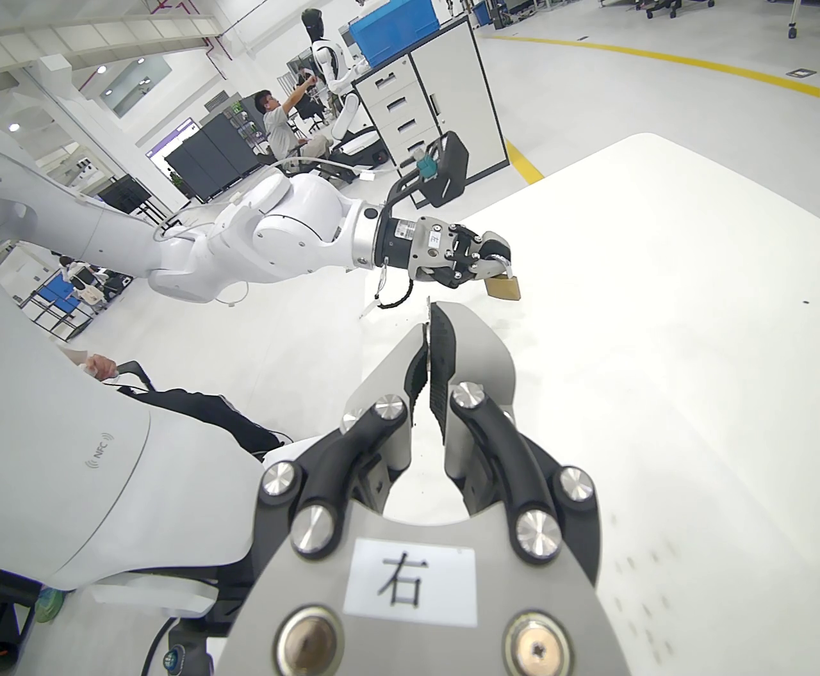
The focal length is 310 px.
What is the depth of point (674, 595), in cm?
19.5
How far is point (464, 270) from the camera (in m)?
0.363
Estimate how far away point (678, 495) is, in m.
0.229
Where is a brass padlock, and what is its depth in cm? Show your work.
Pixel: (502, 287)
Opposite edges: (487, 291), (518, 285)
Apparent size = sqrt((518 - 487)**2 + (291 - 285)**2) = 32 px
Real size ~ 4.2 cm
Distance = focal length * real size / apparent size = 310 * 4.2 / 32 = 40.7 cm
